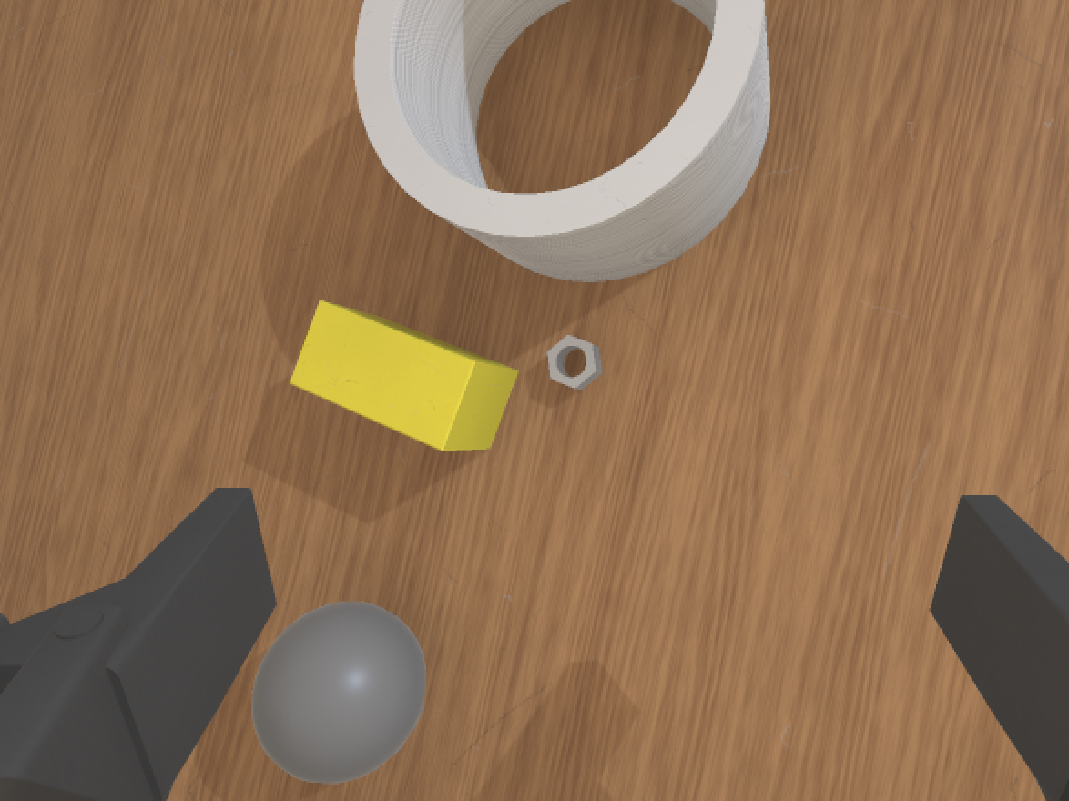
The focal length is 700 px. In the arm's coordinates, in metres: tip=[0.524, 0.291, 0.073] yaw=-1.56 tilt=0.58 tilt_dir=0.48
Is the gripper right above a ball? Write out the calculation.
Ball: pixel (339, 692)
Spot straight below the gripper: (676, 505)
Offset right in the image ≈ -0.072 m
Offset up in the image ≈ -0.042 m
Image right, in the arm's axes = (cos(yaw), sin(yaw)) = (cos(-1.56), sin(-1.56)) = (0.011, -1.000)
Image up, in the arm's axes = (-sin(yaw), cos(yaw)) = (1.000, 0.011)
Move = offset right · image right + offset up · image up = -0.072 · (0.011, -1.000) + (-0.042) · (1.000, 0.011) = (-0.043, 0.072) m
Target = tip + move = (0.524, 0.291) + (-0.043, 0.072) = (0.481, 0.363) m
Distance to move = √((-0.043)² + 0.072²) = 0.084 m
Lined up (within 0.02 m)? 0.084 ≥ 0.02, so no
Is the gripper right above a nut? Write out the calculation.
Nut: pixel (559, 355)
Spot straight below the gripper: (676, 505)
Offset right in the image ≈ -0.032 m
Offset up in the image ≈ 0.039 m
Image right, in the arm's axes = (cos(yaw), sin(yaw)) = (cos(-1.56), sin(-1.56)) = (0.011, -1.000)
Image up, in the arm's axes = (-sin(yaw), cos(yaw)) = (1.000, 0.011)
Move = offset right · image right + offset up · image up = -0.032 · (0.011, -1.000) + 0.039 · (1.000, 0.011) = (0.039, 0.032) m
Target = tip + move = (0.524, 0.291) + (0.039, 0.032) = (0.563, 0.323) m
Distance to move = √(0.039² + 0.032²) = 0.050 m
Lined up (within 0.02 m)? 0.050 ≥ 0.02, so no
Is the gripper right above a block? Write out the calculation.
Block: pixel (403, 379)
Spot straight below the gripper: (676, 505)
Offset right in the image ≈ -0.065 m
Offset up in the image ≈ 0.032 m
Image right, in the arm's axes = (cos(yaw), sin(yaw)) = (cos(-1.56), sin(-1.56)) = (0.011, -1.000)
Image up, in the arm's axes = (-sin(yaw), cos(yaw)) = (1.000, 0.011)
Move = offset right · image right + offset up · image up = -0.065 · (0.011, -1.000) + 0.032 · (1.000, 0.011) = (0.031, 0.065) m
Target = tip + move = (0.524, 0.291) + (0.031, 0.065) = (0.555, 0.356) m
Distance to move = √(0.031² + 0.065²) = 0.072 m
Lined up (within 0.02 m)? 0.072 ≥ 0.02, so no
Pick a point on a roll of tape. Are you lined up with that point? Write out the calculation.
Roll of tape: pixel (470, 20)
Spot straight below the gripper: (676, 505)
Offset right in the image ≈ -0.053 m
Offset up in the image ≈ 0.131 m
Image right, in the arm's axes = (cos(yaw), sin(yaw)) = (cos(-1.56), sin(-1.56)) = (0.011, -1.000)
Image up, in the arm's axes = (-sin(yaw), cos(yaw)) = (1.000, 0.011)
Move = offset right · image right + offset up · image up = -0.053 · (0.011, -1.000) + 0.131 · (1.000, 0.011) = (0.130, 0.054) m
Target = tip + move = (0.524, 0.291) + (0.130, 0.054) = (0.654, 0.345) m
Distance to move = √(0.130² + 0.054²) = 0.141 m
Lined up (within 0.02 m)? 0.141 ≥ 0.02, so no
